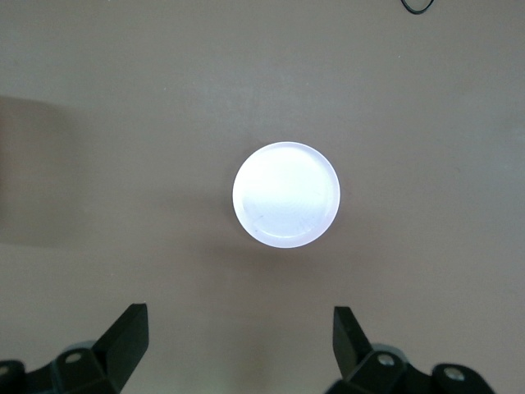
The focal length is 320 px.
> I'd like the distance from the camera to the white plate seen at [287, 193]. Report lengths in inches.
21.8 inches.
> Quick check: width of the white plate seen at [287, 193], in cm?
18.3 centimeters.
